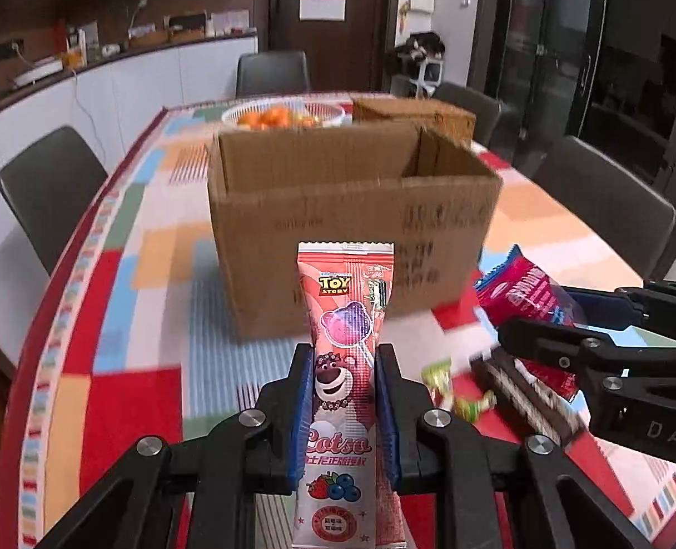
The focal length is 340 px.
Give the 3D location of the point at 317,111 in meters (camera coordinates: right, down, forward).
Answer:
(-0.049, -0.386, 0.745)

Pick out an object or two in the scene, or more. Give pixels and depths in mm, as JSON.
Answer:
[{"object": "box", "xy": [353, 223], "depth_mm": 243}, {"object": "lollipop", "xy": [347, 390], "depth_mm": 108}]

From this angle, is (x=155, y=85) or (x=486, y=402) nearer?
(x=486, y=402)

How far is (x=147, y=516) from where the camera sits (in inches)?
1.80

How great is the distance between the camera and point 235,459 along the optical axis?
0.209 feet

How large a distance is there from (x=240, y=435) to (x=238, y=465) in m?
0.010

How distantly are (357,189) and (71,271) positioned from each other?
405 mm

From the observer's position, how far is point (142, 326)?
0.312m

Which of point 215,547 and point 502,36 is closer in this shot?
point 215,547

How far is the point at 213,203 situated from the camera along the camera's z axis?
0.207 meters

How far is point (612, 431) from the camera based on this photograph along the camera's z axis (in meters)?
0.066

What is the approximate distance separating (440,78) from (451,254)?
2.283m

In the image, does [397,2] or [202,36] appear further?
[397,2]

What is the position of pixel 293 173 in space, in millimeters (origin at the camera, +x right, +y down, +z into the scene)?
(-48, -109, 356)

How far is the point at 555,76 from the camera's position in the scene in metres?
1.249

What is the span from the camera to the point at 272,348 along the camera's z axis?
0.305 metres

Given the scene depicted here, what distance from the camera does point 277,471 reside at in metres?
0.066

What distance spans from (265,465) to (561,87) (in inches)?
74.16
